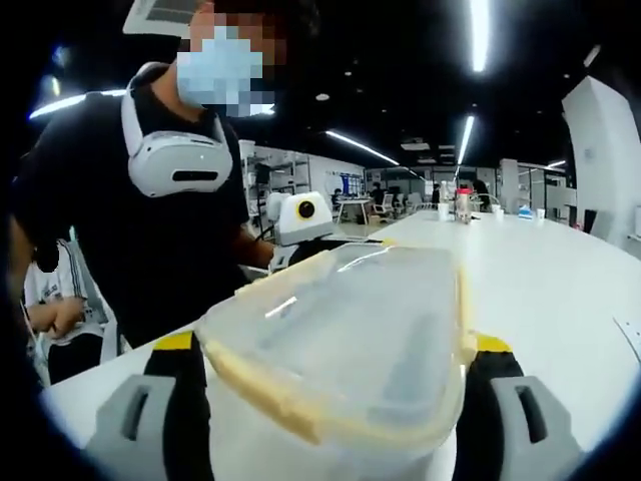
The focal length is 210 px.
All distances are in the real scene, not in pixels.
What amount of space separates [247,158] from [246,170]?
0.28 metres

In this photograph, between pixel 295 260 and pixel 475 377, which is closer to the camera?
pixel 475 377

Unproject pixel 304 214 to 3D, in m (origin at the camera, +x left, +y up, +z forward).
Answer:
(0.036, 0.038, 0.274)

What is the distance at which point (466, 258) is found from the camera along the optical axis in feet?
1.34

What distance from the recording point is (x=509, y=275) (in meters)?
0.29

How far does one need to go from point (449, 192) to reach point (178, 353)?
4.663ft

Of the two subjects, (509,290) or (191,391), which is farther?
(509,290)

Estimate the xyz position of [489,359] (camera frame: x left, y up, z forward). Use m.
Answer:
(-0.086, -0.063, 0.079)

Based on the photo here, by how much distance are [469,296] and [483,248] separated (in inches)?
12.66

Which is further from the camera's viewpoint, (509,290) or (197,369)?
(509,290)

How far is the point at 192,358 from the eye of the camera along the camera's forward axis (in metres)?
0.09

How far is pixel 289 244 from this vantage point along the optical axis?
0.28m

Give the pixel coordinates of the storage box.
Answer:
(341, 352)

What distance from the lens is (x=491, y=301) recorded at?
223 millimetres

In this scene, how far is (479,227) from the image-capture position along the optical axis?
77.1 centimetres

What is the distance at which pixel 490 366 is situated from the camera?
0.07 meters

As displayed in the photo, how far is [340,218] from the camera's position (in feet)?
19.28

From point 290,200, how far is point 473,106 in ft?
13.88
